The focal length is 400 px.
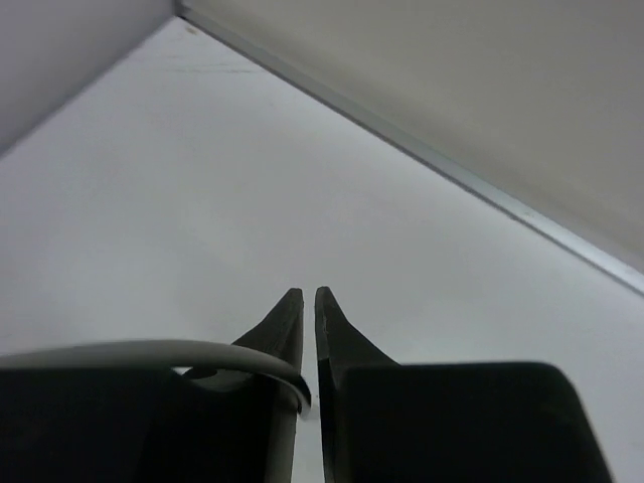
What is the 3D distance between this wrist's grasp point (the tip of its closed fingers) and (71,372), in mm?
117

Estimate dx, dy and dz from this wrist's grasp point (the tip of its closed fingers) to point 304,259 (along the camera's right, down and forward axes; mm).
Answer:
(-19, -1, 354)

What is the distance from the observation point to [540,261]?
46.2 cm

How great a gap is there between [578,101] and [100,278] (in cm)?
58.9

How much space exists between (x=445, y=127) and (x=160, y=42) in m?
0.53

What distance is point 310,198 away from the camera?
537 mm

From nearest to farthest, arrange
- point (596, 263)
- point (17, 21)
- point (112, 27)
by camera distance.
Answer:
point (596, 263)
point (17, 21)
point (112, 27)

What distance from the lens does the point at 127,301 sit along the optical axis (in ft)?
1.69

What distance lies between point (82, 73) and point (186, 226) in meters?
0.45

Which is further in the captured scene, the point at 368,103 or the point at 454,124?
the point at 368,103

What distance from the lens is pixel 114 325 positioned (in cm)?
50.3

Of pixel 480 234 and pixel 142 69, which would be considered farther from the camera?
pixel 142 69

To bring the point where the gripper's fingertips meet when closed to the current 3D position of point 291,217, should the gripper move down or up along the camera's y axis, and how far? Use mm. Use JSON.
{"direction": "up", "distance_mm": 55}

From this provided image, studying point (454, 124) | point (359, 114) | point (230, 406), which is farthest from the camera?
point (359, 114)

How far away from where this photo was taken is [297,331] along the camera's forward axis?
0.324 ft

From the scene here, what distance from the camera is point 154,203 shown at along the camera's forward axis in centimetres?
57.0

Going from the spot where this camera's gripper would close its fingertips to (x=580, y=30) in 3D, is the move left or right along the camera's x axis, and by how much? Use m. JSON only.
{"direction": "right", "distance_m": 0.209}

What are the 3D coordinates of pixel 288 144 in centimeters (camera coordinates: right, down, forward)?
(-5.2, -14.6, 57.9)

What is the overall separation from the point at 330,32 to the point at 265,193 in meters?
0.24

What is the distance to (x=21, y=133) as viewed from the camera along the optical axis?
2.321ft

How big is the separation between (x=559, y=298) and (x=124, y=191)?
1.951 feet

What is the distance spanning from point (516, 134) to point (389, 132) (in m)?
0.18

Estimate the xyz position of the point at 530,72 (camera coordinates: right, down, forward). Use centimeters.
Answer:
(19.6, -16.2, 37.2)

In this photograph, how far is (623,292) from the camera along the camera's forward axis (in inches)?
17.16

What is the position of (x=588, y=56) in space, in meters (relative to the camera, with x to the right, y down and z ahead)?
(0.218, -0.155, 0.324)

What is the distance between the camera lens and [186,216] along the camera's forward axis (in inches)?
21.75

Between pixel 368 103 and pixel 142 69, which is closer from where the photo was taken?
pixel 368 103
